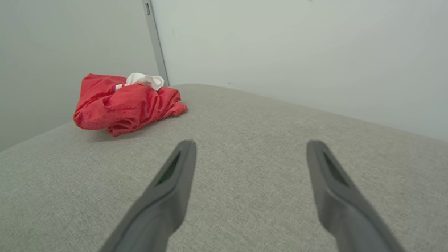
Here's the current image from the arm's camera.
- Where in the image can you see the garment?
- [124, 104]
